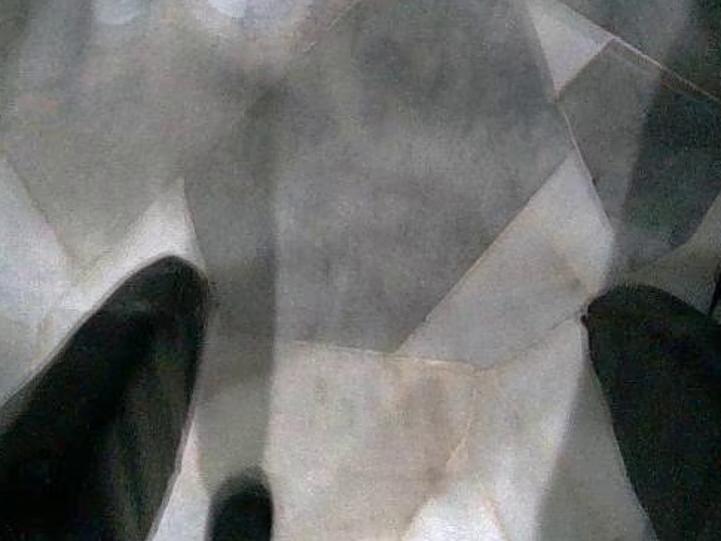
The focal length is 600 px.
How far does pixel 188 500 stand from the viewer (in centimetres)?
61.9

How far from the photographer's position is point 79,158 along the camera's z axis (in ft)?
2.087

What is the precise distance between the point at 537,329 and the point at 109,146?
1.670 feet

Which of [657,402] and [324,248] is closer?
[657,402]

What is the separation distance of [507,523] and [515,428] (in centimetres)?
10.3

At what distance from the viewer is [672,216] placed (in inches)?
28.14

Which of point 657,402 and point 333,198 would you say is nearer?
point 657,402

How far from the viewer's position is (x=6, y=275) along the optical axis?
61.8 cm

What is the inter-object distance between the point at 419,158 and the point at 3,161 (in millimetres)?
444

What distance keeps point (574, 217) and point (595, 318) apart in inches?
24.89

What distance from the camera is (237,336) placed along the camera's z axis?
0.640 metres

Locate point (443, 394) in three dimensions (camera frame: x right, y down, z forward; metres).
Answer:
(0.091, 0.137, 0.663)

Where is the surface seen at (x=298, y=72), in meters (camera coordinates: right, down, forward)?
(-0.069, -0.220, 0.672)

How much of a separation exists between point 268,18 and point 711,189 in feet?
1.803

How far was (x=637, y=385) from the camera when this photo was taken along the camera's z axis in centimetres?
8.8

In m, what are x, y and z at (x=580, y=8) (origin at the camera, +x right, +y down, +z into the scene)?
(0.262, -0.312, 0.723)

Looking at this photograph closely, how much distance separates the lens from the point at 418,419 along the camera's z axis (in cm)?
65.7

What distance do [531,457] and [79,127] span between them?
607 mm

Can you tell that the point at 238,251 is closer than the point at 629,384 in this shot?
No

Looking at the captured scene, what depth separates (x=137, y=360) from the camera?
0.231ft

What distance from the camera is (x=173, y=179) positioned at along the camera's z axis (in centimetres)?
64.5
